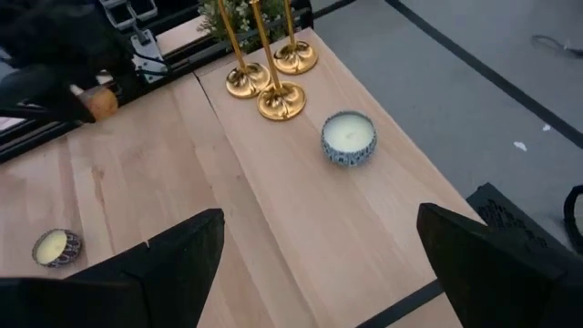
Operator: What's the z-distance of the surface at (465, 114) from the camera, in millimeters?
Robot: roughly 1489 millimeters
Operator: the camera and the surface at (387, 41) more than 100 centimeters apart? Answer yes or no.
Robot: yes
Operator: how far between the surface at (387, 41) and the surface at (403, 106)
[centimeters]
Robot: roughly 53 centimeters
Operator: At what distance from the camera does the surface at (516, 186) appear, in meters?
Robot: roughly 1.27 meters
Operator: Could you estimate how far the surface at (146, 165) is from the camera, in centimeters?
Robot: roughly 57 centimeters
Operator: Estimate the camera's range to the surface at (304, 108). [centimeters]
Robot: roughly 39 centimeters
